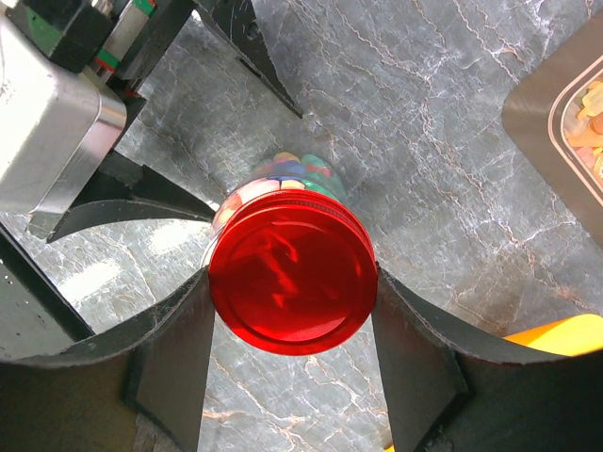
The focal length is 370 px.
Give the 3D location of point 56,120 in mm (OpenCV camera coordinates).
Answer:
(-59, -26, 88)

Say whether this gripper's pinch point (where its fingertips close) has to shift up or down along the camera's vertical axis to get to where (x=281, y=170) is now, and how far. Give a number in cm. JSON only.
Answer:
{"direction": "up", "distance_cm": 5.0}

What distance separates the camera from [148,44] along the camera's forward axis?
5.57 inches

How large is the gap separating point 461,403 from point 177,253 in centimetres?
25.4

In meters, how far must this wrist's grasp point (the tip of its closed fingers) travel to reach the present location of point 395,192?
0.146

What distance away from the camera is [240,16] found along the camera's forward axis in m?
0.160

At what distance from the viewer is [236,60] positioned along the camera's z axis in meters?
0.239

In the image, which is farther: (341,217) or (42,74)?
(341,217)

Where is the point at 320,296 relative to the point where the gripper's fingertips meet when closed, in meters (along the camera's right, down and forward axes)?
(0.010, 0.005, -0.014)

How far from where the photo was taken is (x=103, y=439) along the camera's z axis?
0.063 metres

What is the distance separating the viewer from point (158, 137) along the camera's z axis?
25.7 centimetres

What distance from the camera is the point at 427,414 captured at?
0.284 ft

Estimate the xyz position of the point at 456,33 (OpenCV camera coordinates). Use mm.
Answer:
(99, -122, 230)

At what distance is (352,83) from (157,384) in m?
0.217

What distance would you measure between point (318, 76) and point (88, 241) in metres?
0.215

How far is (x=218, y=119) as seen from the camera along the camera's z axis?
0.252 meters

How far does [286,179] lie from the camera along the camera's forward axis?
0.589 feet

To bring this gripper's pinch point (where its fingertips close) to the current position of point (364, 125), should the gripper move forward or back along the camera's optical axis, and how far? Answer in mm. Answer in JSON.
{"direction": "forward", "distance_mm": 103}

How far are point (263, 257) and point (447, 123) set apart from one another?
0.183m

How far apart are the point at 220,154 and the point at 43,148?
0.566ft

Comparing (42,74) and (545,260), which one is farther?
(545,260)

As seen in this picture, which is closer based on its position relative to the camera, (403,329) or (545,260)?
(403,329)

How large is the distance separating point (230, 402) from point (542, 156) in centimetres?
32.3

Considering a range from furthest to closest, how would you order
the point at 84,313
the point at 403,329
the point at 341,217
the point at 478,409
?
the point at 84,313 → the point at 341,217 → the point at 403,329 → the point at 478,409

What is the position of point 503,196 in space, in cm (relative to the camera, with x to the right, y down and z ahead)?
(14.9, -2.2, 26.7)

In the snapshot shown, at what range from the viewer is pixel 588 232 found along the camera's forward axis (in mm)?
274

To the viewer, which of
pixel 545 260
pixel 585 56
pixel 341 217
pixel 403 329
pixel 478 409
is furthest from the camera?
pixel 545 260
